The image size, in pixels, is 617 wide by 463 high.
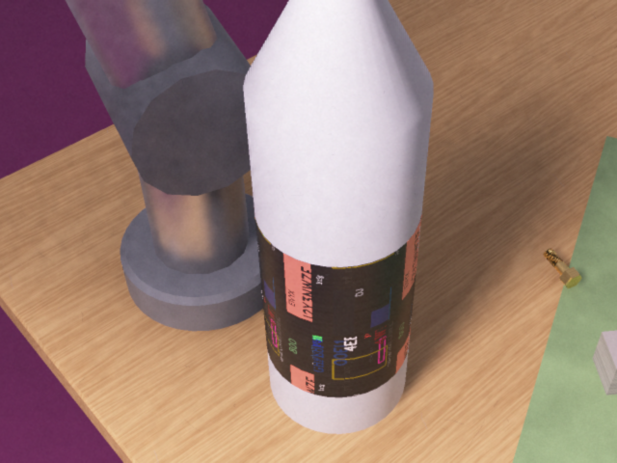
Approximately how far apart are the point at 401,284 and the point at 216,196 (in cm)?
14.3

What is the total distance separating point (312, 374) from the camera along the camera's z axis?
512 mm

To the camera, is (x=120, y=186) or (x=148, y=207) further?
(x=120, y=186)

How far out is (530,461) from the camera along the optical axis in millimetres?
533

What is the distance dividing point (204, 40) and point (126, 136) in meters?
0.067

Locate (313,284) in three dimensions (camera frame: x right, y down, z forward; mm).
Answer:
(3, 27, 453)

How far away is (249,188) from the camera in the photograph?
2.319 ft

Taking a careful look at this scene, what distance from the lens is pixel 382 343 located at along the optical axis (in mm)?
498

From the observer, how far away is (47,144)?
1.816 m

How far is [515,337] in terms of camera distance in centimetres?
60.1

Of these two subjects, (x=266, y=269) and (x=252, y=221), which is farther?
(x=252, y=221)

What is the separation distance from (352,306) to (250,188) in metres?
0.262

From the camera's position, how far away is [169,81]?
0.471m

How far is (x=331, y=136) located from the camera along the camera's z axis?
38.4 cm

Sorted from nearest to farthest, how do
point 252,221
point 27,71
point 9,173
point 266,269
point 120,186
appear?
point 266,269 < point 252,221 < point 120,186 < point 9,173 < point 27,71

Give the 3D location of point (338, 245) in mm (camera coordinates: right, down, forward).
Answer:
(15, 7, 430)

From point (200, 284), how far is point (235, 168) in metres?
0.102

